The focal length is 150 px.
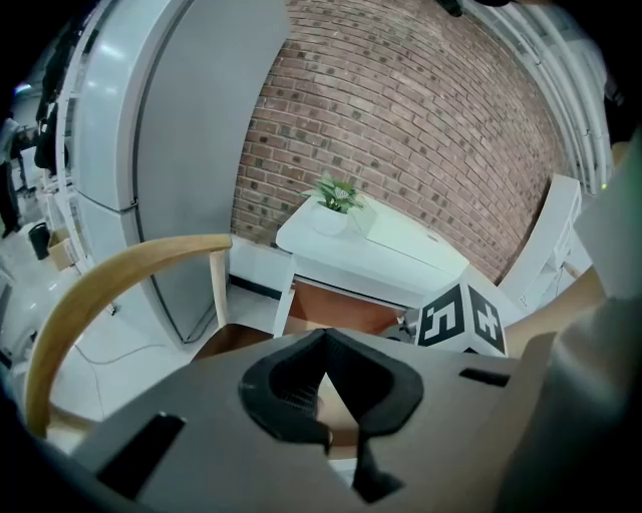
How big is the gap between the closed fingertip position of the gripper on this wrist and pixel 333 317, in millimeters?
279

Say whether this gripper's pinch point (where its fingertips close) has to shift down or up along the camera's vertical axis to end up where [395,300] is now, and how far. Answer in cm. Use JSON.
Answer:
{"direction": "down", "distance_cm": 4.3}

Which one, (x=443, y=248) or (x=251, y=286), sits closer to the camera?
(x=443, y=248)

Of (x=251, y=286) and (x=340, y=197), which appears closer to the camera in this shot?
(x=340, y=197)

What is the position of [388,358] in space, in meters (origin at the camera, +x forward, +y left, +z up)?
(0.061, -0.031, -0.049)

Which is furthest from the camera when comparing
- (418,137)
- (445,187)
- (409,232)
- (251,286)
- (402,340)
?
(251,286)

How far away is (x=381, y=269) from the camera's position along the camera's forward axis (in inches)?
8.40

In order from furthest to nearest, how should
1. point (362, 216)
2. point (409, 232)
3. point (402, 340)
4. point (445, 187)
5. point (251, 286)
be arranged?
1. point (251, 286)
2. point (445, 187)
3. point (362, 216)
4. point (409, 232)
5. point (402, 340)

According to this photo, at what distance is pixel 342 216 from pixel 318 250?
7.0 cm

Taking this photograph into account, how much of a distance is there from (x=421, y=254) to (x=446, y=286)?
230mm

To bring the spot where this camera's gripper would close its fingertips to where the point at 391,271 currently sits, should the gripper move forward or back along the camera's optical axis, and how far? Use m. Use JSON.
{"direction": "forward", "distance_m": 0.111}

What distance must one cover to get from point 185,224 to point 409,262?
2.214ft

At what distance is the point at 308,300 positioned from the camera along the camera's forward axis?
13.35 inches

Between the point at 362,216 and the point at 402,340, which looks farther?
the point at 362,216

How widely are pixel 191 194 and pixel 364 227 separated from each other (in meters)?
0.55

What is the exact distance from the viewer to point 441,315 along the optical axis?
108 mm

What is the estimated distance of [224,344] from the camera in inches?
11.99

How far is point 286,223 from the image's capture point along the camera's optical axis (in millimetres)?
225

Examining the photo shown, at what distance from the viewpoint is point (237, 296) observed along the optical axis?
0.92 meters

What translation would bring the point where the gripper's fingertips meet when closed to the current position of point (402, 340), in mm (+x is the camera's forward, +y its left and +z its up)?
(56, -93, -54)

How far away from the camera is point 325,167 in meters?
0.67

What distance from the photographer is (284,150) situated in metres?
0.63

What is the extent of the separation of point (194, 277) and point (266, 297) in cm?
53.1

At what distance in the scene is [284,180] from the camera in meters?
0.70

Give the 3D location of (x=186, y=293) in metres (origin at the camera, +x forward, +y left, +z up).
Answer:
(0.496, 0.570, -0.156)

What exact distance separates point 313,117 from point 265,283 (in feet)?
3.19

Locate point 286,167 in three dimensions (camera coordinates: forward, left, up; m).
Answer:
(0.669, 0.180, 0.430)
